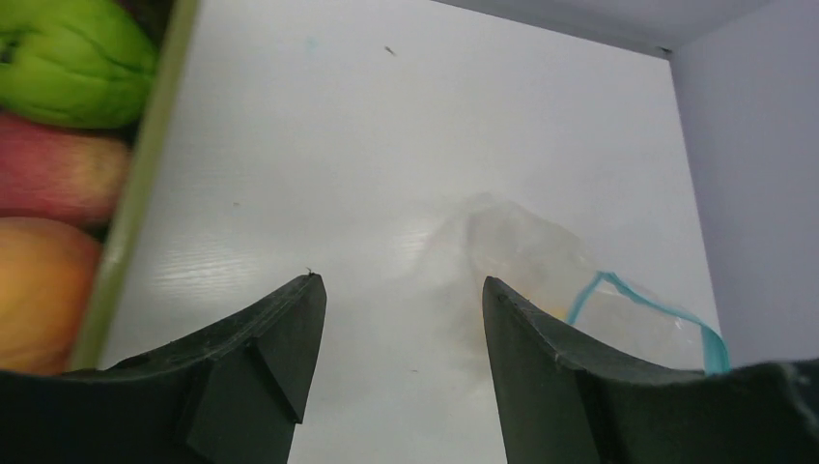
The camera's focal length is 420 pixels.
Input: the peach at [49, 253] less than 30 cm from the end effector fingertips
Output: yes
